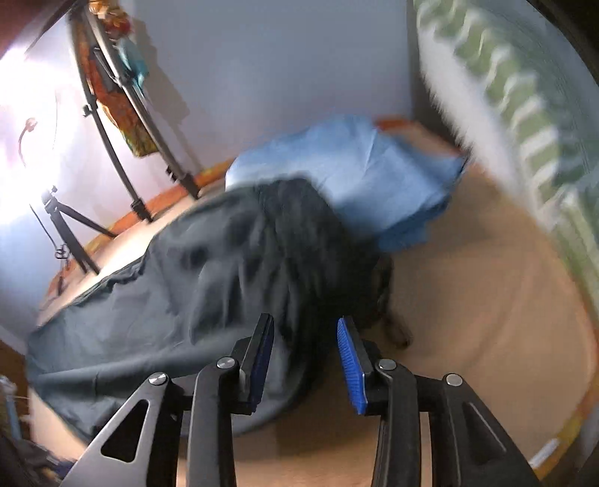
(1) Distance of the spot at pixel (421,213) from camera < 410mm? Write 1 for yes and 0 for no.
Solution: 1
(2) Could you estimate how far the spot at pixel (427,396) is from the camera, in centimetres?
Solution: That's 6.0cm.
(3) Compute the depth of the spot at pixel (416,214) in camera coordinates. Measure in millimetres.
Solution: Its depth is about 178mm.
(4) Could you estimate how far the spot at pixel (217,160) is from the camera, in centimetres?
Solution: The depth is 44.1cm.
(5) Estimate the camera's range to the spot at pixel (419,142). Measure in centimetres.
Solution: 30.6cm.
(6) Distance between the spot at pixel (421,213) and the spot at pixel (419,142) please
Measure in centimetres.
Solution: I'd say 21.5cm.
